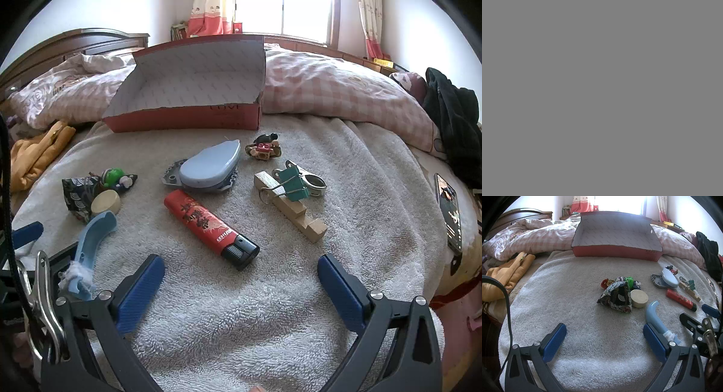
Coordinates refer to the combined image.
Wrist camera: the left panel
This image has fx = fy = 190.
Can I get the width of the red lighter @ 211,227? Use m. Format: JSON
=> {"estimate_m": 0.019}
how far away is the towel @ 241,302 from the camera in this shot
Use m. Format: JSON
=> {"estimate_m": 0.093}
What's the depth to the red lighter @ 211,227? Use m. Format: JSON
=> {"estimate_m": 0.118}
